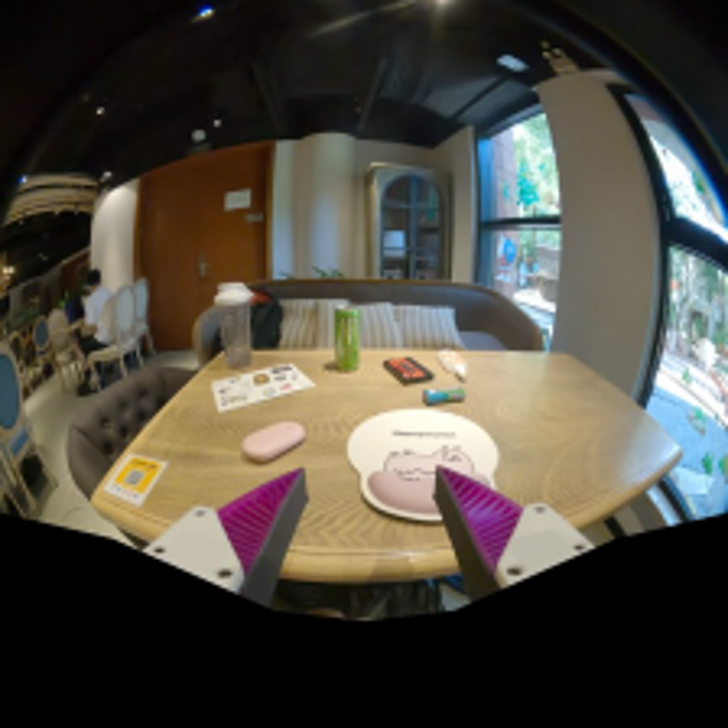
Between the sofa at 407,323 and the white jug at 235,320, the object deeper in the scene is the sofa.
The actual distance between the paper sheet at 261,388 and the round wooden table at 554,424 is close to 61.4 centimetres.
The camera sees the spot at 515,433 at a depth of 43.7 centimetres.
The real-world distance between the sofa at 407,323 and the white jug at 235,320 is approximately 104.4 centimetres.
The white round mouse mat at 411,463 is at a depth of 38.2 centimetres.
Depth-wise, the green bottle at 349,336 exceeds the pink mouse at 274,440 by 25.1 centimetres.
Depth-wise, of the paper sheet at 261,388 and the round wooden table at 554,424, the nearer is the round wooden table.
